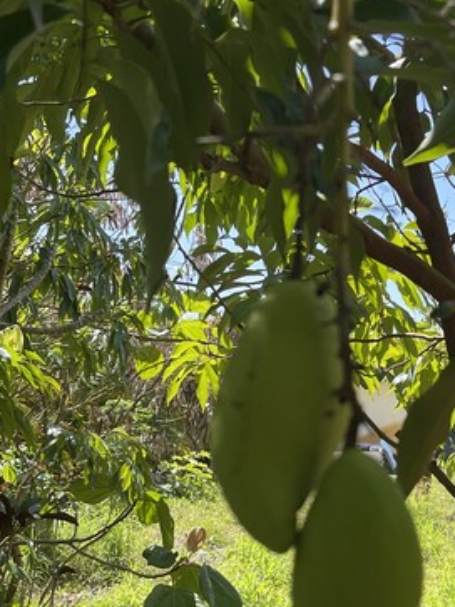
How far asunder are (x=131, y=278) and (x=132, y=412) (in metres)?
0.79

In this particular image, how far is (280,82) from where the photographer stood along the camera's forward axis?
639mm

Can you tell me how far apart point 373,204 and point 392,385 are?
0.41m

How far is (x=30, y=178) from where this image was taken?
4031 millimetres

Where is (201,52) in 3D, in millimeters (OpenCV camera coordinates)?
(-13, -137, 603)

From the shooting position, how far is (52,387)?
7.58 feet

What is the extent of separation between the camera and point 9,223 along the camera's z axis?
3218 millimetres

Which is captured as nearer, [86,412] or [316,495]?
[316,495]

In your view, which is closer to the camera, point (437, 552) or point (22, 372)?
point (22, 372)

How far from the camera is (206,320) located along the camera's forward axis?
2.06 meters

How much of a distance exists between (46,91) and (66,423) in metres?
3.09

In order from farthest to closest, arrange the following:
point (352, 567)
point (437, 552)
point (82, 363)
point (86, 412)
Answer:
point (437, 552) → point (86, 412) → point (82, 363) → point (352, 567)

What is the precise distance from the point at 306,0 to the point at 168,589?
1.04m

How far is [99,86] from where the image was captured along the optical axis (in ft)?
2.52

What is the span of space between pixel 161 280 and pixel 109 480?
2.24m

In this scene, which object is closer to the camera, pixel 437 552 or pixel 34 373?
pixel 34 373

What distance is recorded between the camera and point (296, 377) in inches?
17.4

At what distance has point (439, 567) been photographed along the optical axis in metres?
5.72

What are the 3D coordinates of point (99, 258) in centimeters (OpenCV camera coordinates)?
(-48, -17, 418)

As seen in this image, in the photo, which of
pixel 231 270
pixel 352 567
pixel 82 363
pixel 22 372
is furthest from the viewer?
pixel 82 363

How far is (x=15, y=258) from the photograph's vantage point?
3879mm

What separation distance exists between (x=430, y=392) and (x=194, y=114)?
0.66ft

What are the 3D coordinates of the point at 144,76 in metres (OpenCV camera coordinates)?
(-0.04, -0.12, 0.60)
